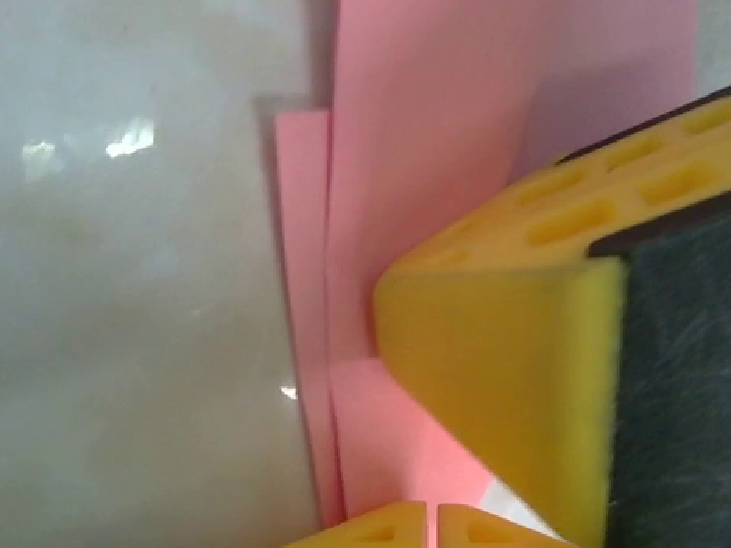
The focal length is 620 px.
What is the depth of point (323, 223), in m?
0.082
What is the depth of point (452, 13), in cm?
9.1
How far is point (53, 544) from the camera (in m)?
0.066
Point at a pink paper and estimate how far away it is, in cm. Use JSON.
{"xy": [303, 131], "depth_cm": 7.8}
